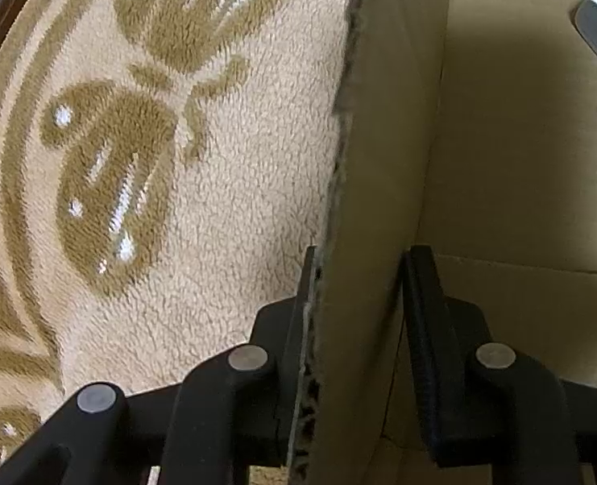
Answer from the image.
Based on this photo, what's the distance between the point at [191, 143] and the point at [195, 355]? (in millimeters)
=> Around 86 mm.
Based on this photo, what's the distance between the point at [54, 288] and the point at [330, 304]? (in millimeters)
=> Around 204 mm.
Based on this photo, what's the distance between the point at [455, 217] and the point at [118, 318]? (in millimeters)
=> Around 148 mm.
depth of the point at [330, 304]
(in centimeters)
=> Around 6.8 cm.
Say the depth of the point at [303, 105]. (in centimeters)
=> Around 18.6 cm.
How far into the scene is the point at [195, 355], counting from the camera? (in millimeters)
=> Around 194 mm.
